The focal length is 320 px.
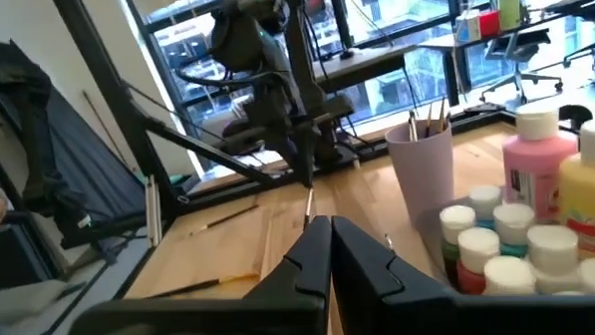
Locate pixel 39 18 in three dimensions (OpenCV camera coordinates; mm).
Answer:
(-2450, -1413, 3095)

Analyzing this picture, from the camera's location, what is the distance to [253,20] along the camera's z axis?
373 mm

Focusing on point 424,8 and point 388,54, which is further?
point 424,8

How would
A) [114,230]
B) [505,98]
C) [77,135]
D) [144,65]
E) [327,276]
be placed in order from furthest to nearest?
[144,65]
[505,98]
[77,135]
[114,230]
[327,276]

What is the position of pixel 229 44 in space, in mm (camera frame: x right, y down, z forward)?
(-79, -144, 379)

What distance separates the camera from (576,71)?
10.109ft

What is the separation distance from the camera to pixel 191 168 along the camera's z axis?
3.721 m

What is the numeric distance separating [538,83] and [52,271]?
14.974ft

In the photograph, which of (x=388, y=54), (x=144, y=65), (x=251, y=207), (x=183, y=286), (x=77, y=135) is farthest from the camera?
(x=144, y=65)

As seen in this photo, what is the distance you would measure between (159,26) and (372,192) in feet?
11.494

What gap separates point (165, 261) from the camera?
551 millimetres

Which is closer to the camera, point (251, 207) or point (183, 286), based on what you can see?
point (183, 286)

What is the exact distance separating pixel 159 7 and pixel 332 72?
297.5 cm

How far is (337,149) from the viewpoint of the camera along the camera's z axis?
0.709 metres

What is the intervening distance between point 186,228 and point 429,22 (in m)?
3.548

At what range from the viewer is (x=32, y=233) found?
2396 mm

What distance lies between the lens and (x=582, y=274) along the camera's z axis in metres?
0.175

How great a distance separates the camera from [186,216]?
706 millimetres

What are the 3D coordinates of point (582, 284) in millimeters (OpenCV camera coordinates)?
(157, 65, 173)

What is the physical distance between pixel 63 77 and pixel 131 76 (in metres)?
0.661

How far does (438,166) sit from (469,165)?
20.5 centimetres

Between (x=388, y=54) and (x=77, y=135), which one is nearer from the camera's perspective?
(x=388, y=54)

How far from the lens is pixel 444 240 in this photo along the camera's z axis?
0.886 feet
